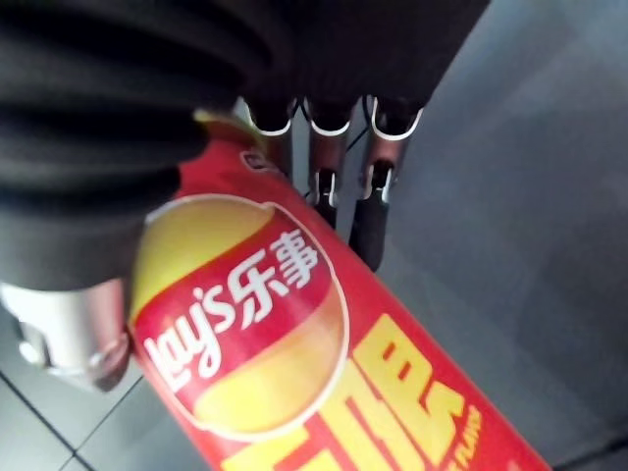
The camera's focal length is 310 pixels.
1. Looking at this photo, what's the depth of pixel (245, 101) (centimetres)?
9.5 cm
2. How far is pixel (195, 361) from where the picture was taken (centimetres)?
7.1 cm
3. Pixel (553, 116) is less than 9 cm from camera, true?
no
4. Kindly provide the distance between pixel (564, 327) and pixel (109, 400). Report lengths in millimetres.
391 mm
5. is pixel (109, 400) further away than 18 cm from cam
yes
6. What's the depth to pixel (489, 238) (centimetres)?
15.3 cm
